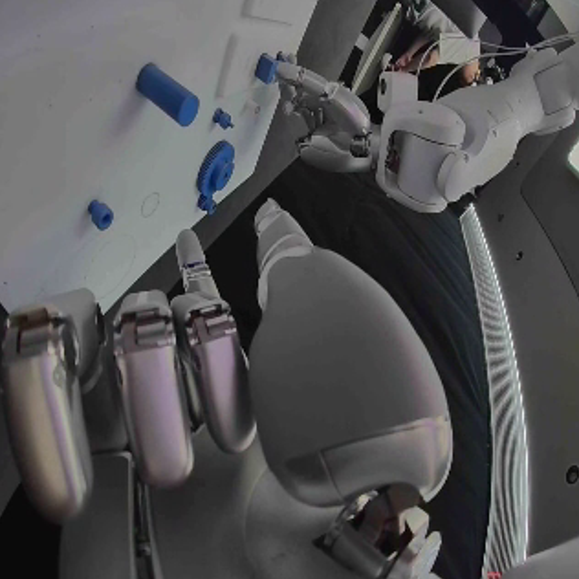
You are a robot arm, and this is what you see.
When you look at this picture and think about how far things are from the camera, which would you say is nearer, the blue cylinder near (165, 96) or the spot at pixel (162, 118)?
blue cylinder near (165, 96)
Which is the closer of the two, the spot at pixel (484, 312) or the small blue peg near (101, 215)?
small blue peg near (101, 215)
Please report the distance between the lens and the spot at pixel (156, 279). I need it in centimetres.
30.5
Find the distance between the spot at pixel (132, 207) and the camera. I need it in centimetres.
17.0
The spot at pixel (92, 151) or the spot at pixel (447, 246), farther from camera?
spot at pixel (447, 246)
